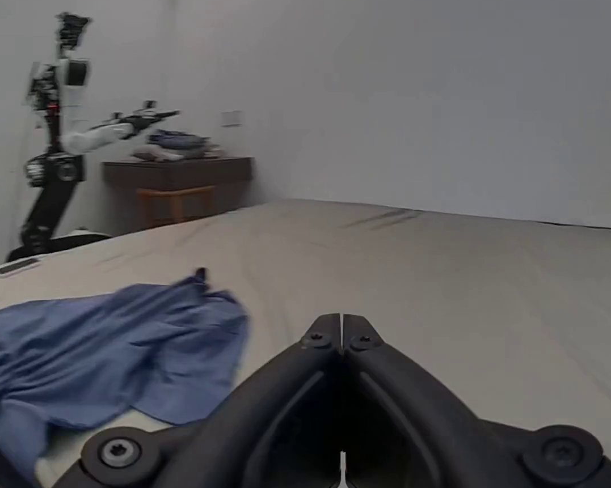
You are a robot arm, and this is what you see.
Q1. Work out how far the surface at x=390, y=238 is from the camera's viewpoint. I need it in m.
A1. Around 1.03 meters

Q2. Can you tell me whether the surface at x=307, y=305 or the surface at x=333, y=34 is closer to the camera?
A2. The surface at x=307, y=305

Q3. From where the camera sits, does the surface at x=302, y=87 lie nearer than the surface at x=401, y=70? Return a boolean.
A3. False

Q4. What's the z-distance of the surface at x=421, y=110 from the camera in m?
A4. Around 1.26 meters

Q5. I need to know if the surface at x=450, y=247 is closer than 0.7 meters to the camera. Return a boolean.
A5. False

